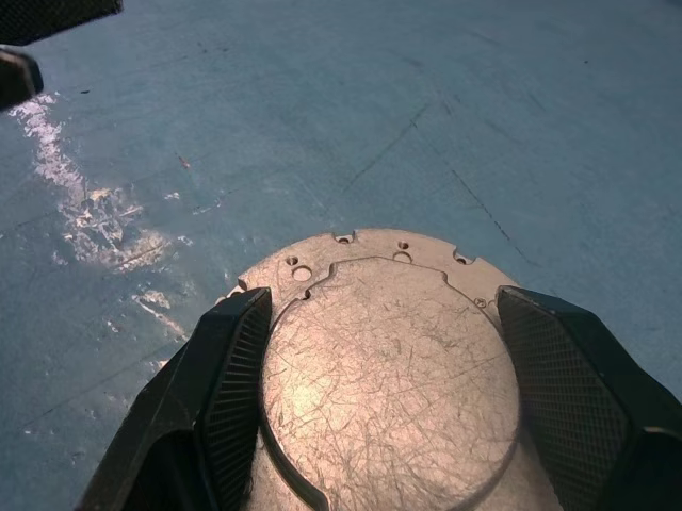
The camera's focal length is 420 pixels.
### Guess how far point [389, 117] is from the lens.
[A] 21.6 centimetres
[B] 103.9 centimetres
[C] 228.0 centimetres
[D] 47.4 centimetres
A

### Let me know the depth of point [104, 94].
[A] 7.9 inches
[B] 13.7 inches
A

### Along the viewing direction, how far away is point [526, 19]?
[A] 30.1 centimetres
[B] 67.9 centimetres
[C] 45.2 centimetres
A

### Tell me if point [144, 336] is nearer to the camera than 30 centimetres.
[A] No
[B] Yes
B

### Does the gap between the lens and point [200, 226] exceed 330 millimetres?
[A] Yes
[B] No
B

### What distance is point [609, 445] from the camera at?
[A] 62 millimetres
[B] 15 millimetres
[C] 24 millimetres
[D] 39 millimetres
A

